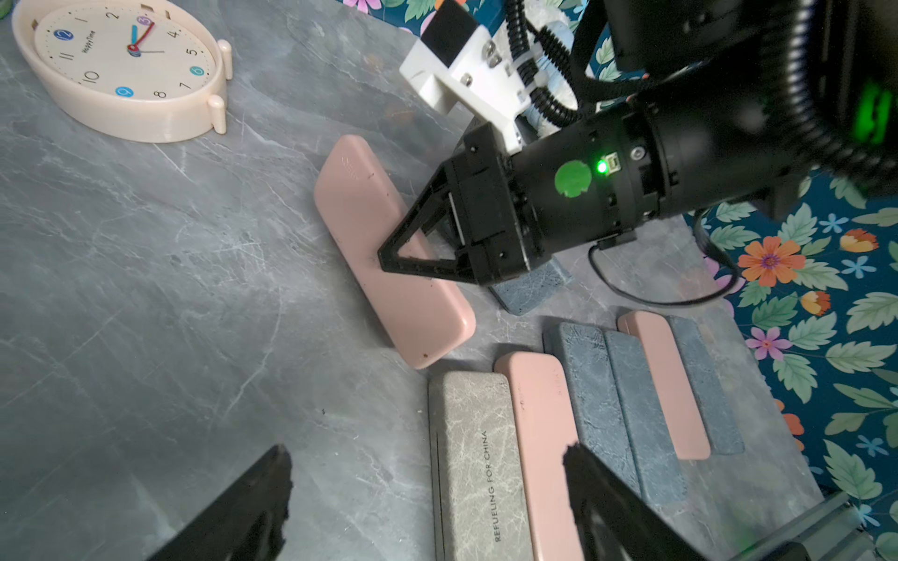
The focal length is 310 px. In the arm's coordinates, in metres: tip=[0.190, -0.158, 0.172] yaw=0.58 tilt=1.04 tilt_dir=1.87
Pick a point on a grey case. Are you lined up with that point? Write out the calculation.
Grey case: at (476, 462)
Spot straight below the gripper: (336, 465)
Gap right in the image ≈ 0.097 m
Gap up in the image ≈ 0.002 m
Image right, in the arm's axes = (cos(yaw), sin(yaw)) = (cos(0.58), sin(0.58)) = (0.836, 0.548)
Image up, in the arm's axes = (-sin(yaw), cos(yaw)) = (-0.548, 0.836)
Move = gap right × image right + gap up × image up = 0.097 × (0.836, 0.548) + 0.002 × (-0.548, 0.836) = (0.080, 0.055) m
Target = tip + move = (0.190, -0.158) + (0.080, 0.055) = (0.270, -0.103) m
Distance to move = √(0.080² + 0.055²) = 0.097 m
Lined up (within 0.02 m)? 0.097 ≥ 0.02, so no
